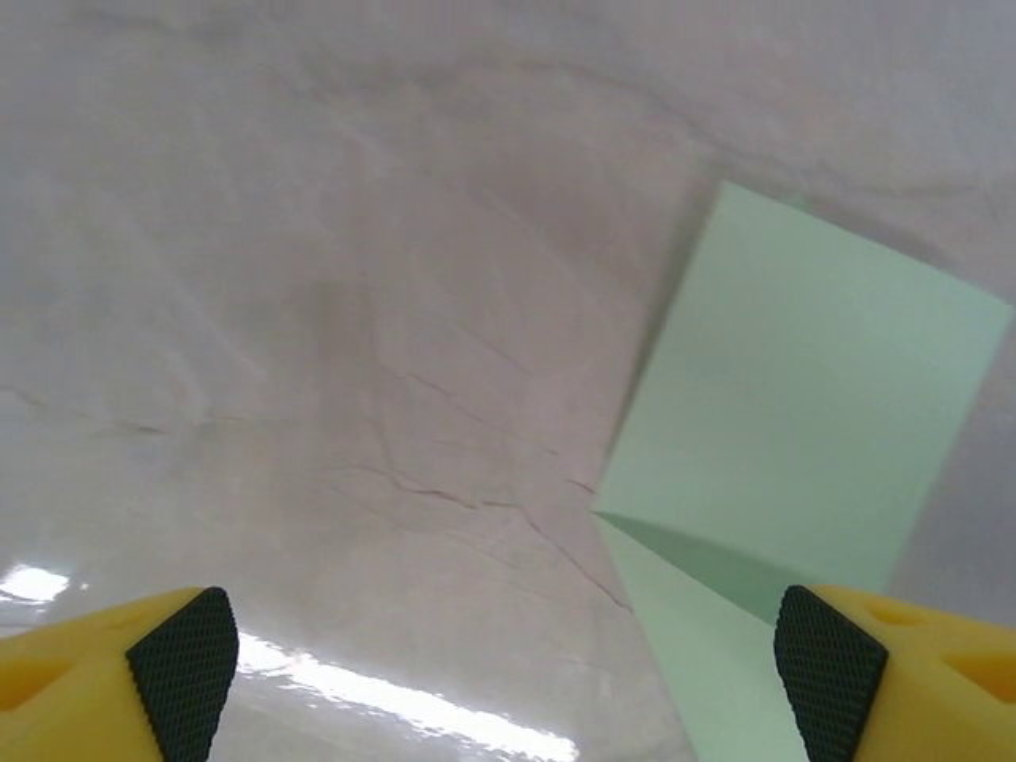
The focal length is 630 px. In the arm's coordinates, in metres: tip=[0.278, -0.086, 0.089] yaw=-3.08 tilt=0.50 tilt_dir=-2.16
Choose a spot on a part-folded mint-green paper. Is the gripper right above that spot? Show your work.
Part-folded mint-green paper: pixel (816, 369)
Spot straight below the gripper: (414, 503)
Error right in the image ≈ 0.126 m
Error up in the image ≈ 0.032 m
Image right, in the arm's axes = (cos(yaw), sin(yaw)) = (cos(-3.08), sin(-3.08)) = (-0.998, -0.062)
Image up, in the arm's axes = (-sin(yaw), cos(yaw)) = (0.062, -0.998)
Move = error right × image right + error up × image up = 0.126 × (-0.998, -0.062) + 0.032 × (0.062, -0.998) = (-0.124, -0.040) m
Target = tip + move = (0.278, -0.086) + (-0.124, -0.040) = (0.154, -0.126) m
Length of the move = √((-0.124)² + (-0.040)²) = 0.130 m
Lined up (within 0.02 m)? 0.130 ≥ 0.02, so no
